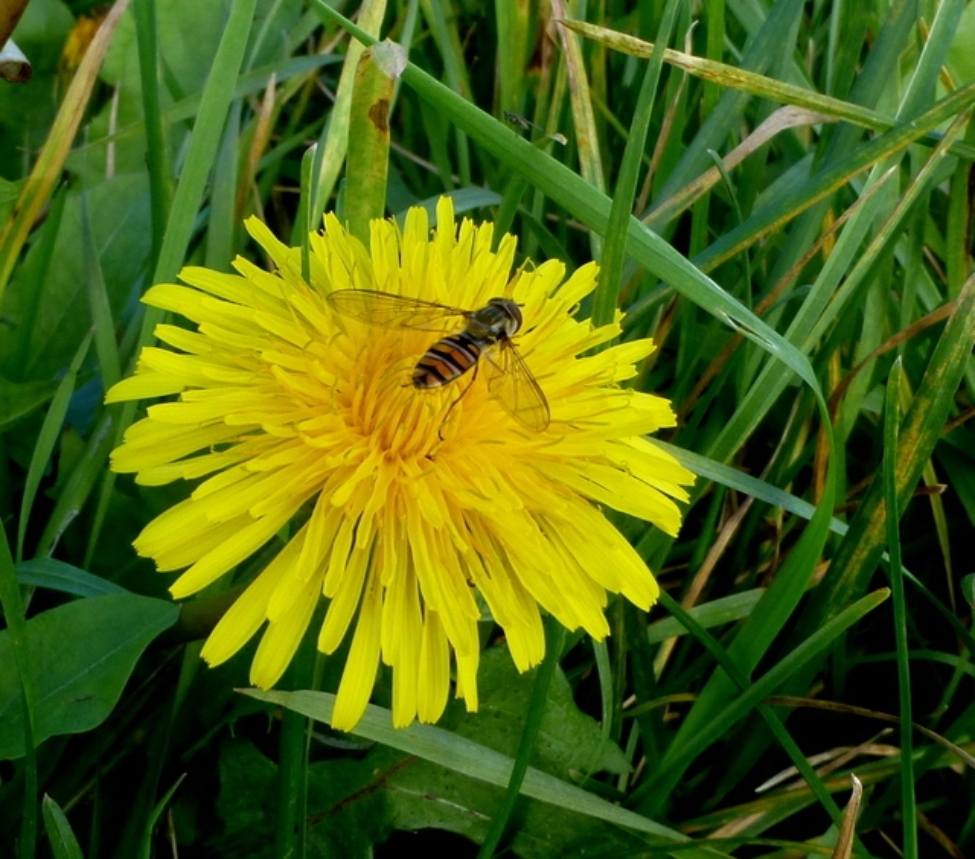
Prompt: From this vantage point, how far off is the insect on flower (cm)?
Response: 10.7

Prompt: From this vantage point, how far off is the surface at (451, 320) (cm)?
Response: 11.5

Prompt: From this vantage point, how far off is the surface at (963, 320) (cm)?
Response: 11.5

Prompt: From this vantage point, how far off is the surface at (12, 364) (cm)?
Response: 12.7

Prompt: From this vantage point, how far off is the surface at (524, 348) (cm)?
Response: 11.0

